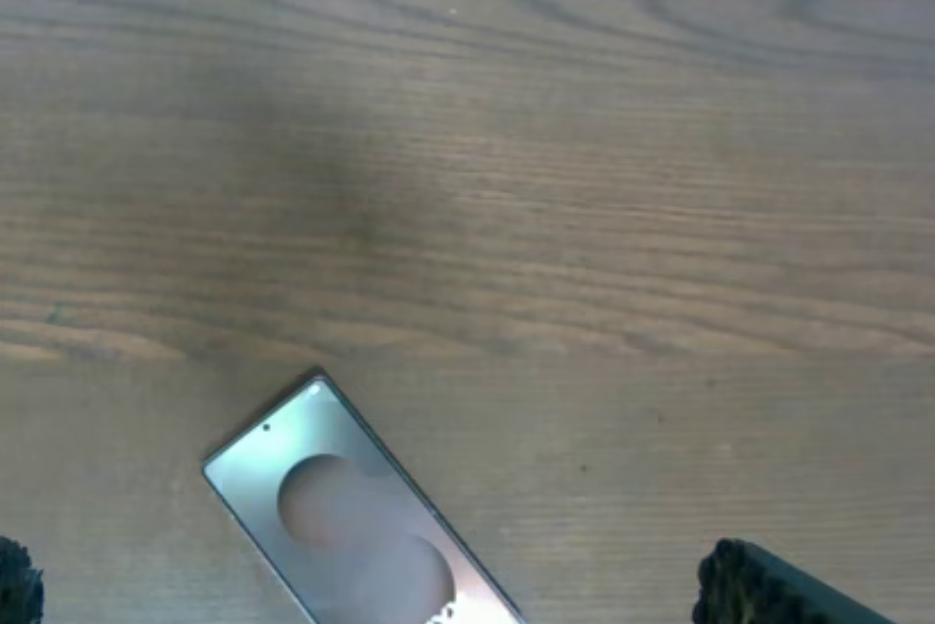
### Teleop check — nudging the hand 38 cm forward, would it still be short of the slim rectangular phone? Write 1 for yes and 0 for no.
0

